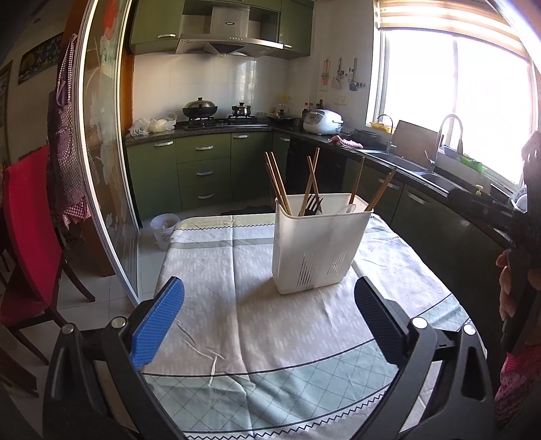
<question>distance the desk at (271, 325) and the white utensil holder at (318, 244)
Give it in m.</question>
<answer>roughly 0.141m</answer>
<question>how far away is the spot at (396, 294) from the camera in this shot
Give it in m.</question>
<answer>roughly 0.338m</answer>
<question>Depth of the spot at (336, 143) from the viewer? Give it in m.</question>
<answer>roughly 1.175m</answer>
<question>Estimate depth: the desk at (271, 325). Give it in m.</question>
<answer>roughly 0.287m</answer>
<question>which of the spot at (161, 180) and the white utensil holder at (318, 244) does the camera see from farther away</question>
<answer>the spot at (161, 180)</answer>
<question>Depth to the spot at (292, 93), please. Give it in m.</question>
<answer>roughly 2.040m</answer>
